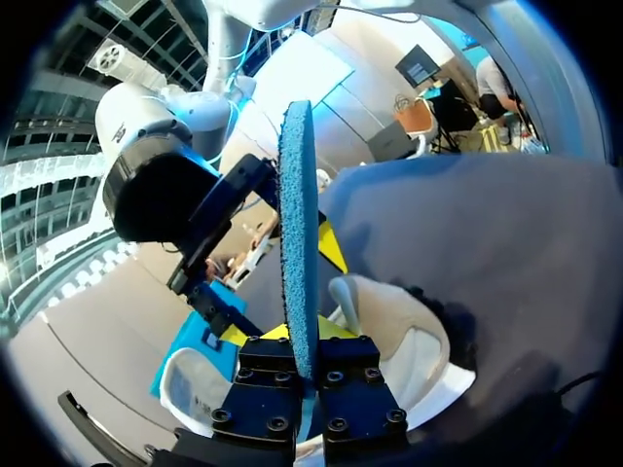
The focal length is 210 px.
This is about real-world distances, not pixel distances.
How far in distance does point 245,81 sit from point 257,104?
4.646 feet

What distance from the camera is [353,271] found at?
1.042ft

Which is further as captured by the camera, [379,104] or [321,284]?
[379,104]

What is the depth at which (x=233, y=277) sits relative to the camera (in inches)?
71.87

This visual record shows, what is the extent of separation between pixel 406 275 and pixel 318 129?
1943 mm

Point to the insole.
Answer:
(297, 224)

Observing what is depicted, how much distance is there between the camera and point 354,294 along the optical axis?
3.76 inches

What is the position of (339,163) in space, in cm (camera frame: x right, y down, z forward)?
(29.4, -74.9, 196.6)

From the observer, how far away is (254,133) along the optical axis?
1917mm

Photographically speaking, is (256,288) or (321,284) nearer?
(321,284)

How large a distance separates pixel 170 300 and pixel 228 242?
997 millimetres

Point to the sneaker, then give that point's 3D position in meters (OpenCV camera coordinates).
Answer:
[409, 341], at (0.047, 0.048, 0.080)

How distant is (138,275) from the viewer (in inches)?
67.64

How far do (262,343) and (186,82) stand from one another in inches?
254.63

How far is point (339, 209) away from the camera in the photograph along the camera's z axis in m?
0.586

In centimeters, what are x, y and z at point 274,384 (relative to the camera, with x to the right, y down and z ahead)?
(-1.2, 4.9, 5.5)

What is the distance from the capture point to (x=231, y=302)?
62.1 centimetres

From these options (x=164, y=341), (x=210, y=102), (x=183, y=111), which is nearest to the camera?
(x=183, y=111)

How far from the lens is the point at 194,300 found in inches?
5.74
